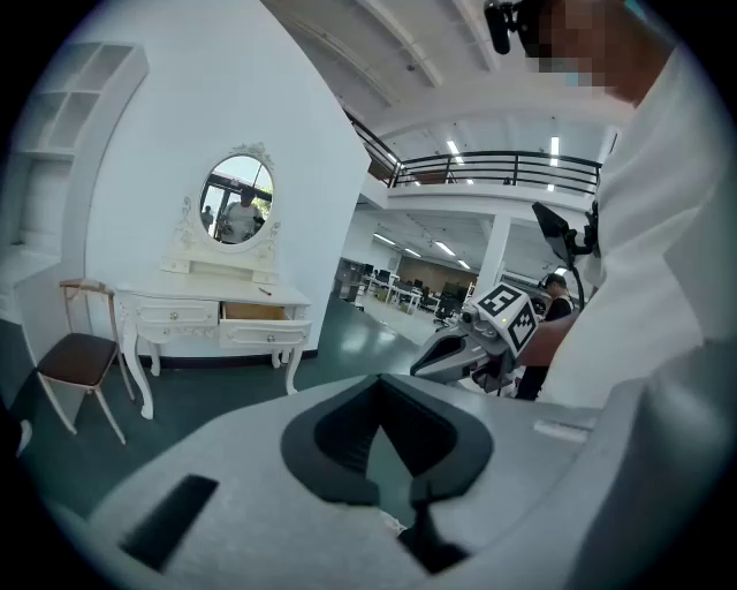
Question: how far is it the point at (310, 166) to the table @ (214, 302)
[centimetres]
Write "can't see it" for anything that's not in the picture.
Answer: 120.9 centimeters.

